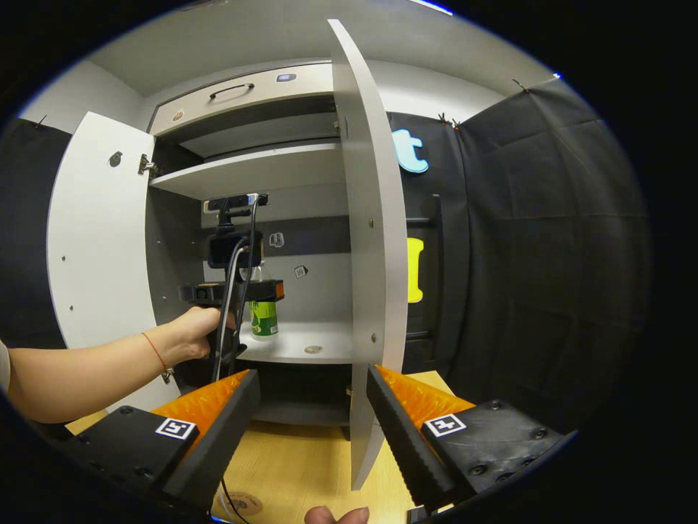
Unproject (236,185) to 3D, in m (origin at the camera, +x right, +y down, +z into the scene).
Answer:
(-0.298, -0.243, 0.551)

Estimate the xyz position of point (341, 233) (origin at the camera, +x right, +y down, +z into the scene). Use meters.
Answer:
(-0.021, -0.093, 0.663)

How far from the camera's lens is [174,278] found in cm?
50.0

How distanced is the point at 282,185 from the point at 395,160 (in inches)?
21.68

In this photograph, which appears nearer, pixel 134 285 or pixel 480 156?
pixel 134 285

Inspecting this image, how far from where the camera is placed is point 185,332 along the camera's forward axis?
20.0 cm

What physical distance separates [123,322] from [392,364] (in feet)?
1.65

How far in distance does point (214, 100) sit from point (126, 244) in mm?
435

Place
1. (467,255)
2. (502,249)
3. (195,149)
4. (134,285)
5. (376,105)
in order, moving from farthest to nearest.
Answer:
(467,255)
(502,249)
(195,149)
(134,285)
(376,105)

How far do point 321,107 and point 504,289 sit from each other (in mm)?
998

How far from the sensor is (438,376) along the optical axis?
0.78m

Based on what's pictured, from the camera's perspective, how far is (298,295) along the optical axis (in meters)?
0.67

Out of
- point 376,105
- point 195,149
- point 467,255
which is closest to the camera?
point 376,105

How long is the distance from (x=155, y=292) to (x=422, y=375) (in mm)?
971

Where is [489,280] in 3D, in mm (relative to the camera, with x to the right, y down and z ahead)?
(658, 89, 937)

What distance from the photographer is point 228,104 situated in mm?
359

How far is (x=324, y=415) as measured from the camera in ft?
1.36

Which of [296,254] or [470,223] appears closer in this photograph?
[296,254]

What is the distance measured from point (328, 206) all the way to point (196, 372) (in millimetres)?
680

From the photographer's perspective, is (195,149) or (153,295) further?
(195,149)

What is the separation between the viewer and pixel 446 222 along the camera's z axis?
103.4 centimetres

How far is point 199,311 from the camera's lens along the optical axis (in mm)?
222

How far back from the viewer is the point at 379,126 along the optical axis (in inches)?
5.21
